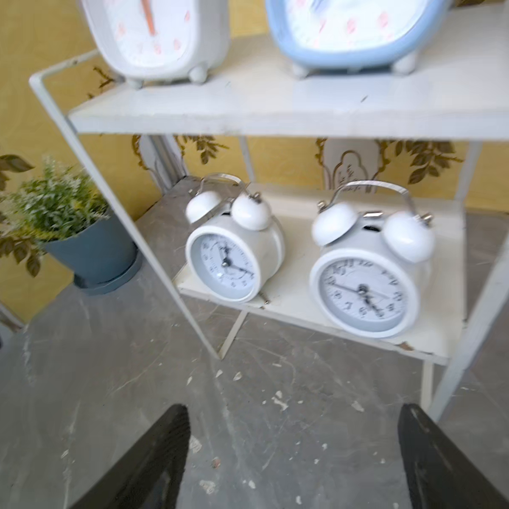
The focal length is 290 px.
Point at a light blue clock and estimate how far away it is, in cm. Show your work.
Position in the image: (328, 34)
Edge pixels: (274, 38), (429, 38)
Size in pixels = 429 - 274 = 155 px
True size ~ 7.7 cm
Distance from the camera = focal length * true size / size in pixels = 290 * 7.7 / 155 = 14.4 cm
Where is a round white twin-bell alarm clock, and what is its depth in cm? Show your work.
Position in the image: (370, 271)
Edge pixels: (321, 252), (430, 268)
Size in pixels = sqrt((430 - 321)**2 + (268 - 252)**2) = 110 px
True size ~ 7.6 cm
Distance from the camera = focal length * true size / size in pixels = 290 * 7.6 / 110 = 20.0 cm
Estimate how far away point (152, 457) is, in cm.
7.9
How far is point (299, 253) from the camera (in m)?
0.33
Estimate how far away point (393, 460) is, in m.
0.32
